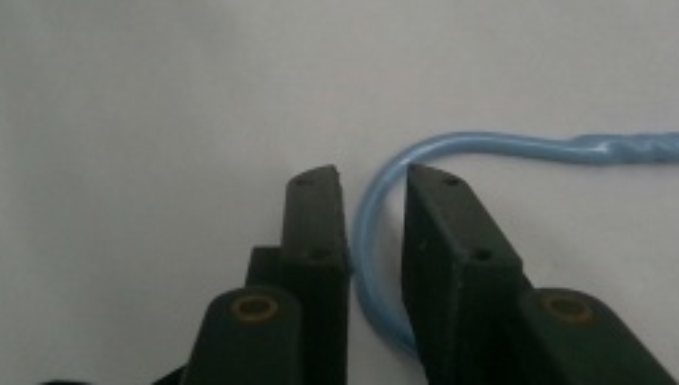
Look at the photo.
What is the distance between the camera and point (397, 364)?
Around 4.6 in
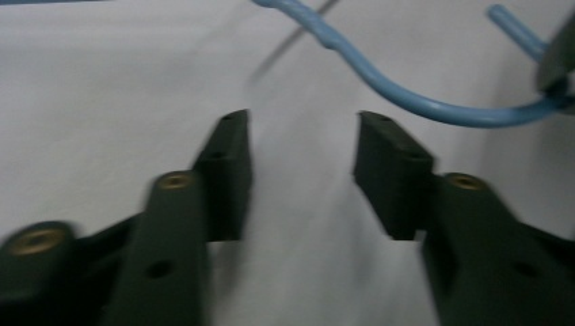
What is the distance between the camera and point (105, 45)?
Around 5.2 in
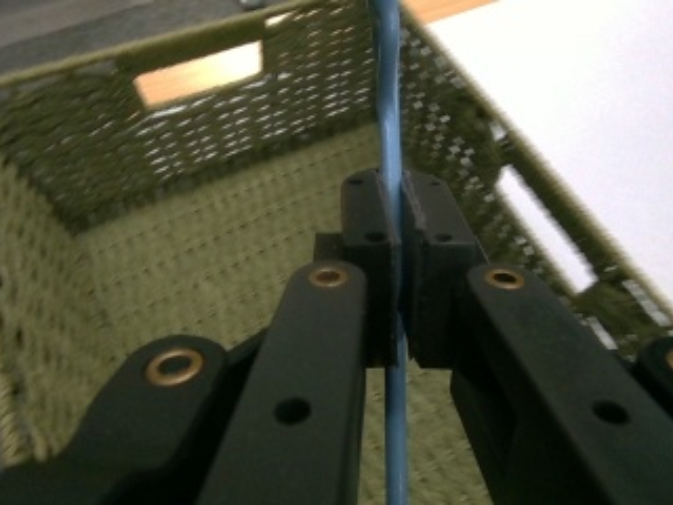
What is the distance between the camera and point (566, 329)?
Around 2.6 in
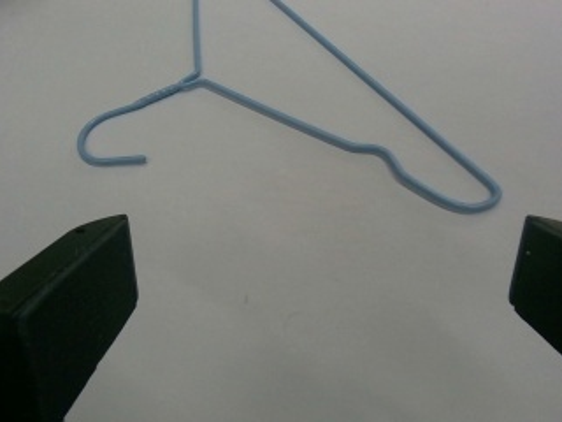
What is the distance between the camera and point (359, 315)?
Around 7.4 in
